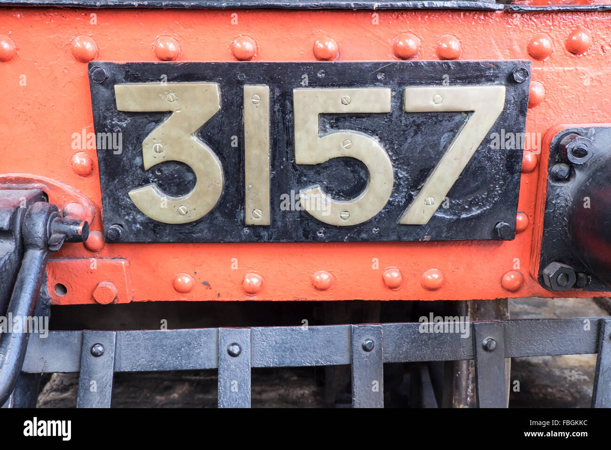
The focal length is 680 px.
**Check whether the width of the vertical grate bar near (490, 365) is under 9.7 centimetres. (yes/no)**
yes

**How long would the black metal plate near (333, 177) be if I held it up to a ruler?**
around 59.4 centimetres

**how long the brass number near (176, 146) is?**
19.3 centimetres end to end.

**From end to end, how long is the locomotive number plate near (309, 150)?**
Estimated 59.0 centimetres.

